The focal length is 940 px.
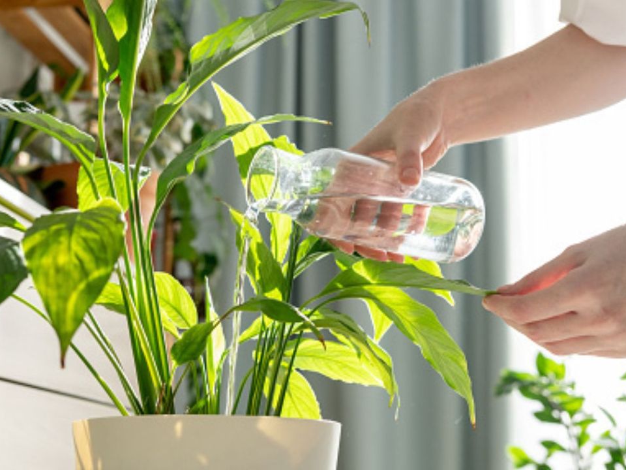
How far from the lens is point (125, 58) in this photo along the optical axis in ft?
2.67

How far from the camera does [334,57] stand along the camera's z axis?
2.63 meters

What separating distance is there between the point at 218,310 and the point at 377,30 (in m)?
0.88

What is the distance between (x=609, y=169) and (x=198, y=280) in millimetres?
1094

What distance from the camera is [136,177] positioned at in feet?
2.77

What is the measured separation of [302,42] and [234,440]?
6.70ft

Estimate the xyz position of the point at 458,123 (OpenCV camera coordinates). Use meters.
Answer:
(0.19, -0.15, 1.24)

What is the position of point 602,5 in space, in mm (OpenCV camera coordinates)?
(381, -302, 1248)

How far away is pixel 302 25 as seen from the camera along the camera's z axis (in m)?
2.67

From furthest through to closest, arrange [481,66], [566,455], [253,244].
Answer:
[566,455] > [481,66] > [253,244]

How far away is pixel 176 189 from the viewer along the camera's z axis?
2.41m

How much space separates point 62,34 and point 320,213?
1.68m

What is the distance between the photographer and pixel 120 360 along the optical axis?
1.91m

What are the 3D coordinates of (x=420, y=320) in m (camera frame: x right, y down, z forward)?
(0.10, 0.08, 0.91)

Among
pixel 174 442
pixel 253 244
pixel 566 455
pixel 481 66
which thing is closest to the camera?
pixel 174 442

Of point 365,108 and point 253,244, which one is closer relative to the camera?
point 253,244

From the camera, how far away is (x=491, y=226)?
95.6 inches

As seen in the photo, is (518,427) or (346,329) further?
(518,427)

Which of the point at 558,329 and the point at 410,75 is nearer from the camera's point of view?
the point at 558,329

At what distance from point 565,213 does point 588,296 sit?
1.57 m

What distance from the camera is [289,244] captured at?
1048mm

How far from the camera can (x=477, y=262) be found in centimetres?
243

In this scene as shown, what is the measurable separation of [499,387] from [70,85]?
1192 millimetres
